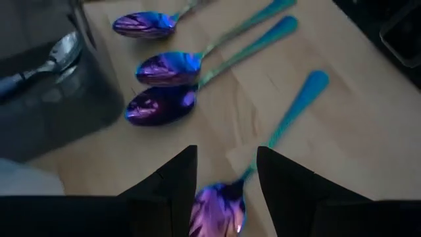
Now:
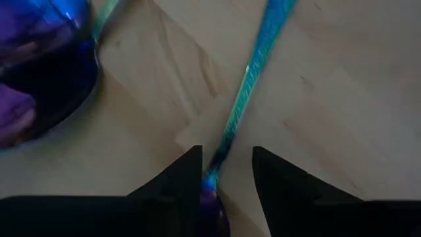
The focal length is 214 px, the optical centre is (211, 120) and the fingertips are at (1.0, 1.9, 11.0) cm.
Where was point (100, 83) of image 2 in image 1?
[193, 109]
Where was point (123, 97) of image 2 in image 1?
[203, 121]
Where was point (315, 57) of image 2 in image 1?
[320, 130]
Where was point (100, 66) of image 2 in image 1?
[195, 101]
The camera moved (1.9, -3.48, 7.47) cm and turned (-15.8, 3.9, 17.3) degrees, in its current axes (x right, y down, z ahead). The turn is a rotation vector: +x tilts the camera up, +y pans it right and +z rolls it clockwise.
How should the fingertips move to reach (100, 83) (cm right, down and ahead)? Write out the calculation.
In image 1: (193, 109)
Lens distortion: small
Corrected for the turn = (193, 109) rotated by (15.8, -3.9, -17.3) degrees = (165, 57)
Disparity in x = 165 - 100 = 65 px
Pixels from centre = 165 - 211 = -46 px
Depth = (focal length * move right - pixels from centre * move ahead) / disparity = (214 * 1.9 - (-46) * 7.47) / 65 = (406.6 - (-343.62)) / 65 = 750.22 / 65 = 11.5 cm
Right of the camera = (x - centre x) * depth / focal length = (100 - 211) * 11.5 / 214 = -6.0 cm
Down from the camera = (y - centre y) * depth / focal length = (83 - 120) * 11.5 / 214 = -2.0 cm
From the fingertips = (right, down, depth) - fingertips = (-6.0, -2.0, 11.5) - (1.0, 1.9, 11.0) = (-7.0, -3.9, 0.5) cm
Between the fingers? no
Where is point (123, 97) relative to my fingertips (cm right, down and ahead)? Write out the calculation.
In image 1: (203, 121)
Lens distortion: small
Corrected for the turn = (203, 121) rotated by (15.8, -3.9, -17.3) degrees = (179, 66)
Disparity in x = 179 - 123 = 56 px
Pixels from centre = 179 - 211 = -32 px
Depth = (focal length * move right - pixels from centre * move ahead) / disparity = (214 * 1.9 - (-32) * 7.47) / 56 = (406.6 - (-239.04)) / 56 = 645.64 / 56 = 11.5 cm
Right of the camera = (x - centre x) * depth / focal length = (123 - 211) * 11.5 / 214 = -4.7 cm
Down from the camera = (y - centre y) * depth / focal length = (97 - 120) * 11.5 / 214 = -1.2 cm
From the fingertips = (right, down, depth) - fingertips = (-4.7, -1.2, 11.5) - (1.0, 1.9, 11.0) = (-5.7, -3.1, 0.5) cm
Between the fingers? no
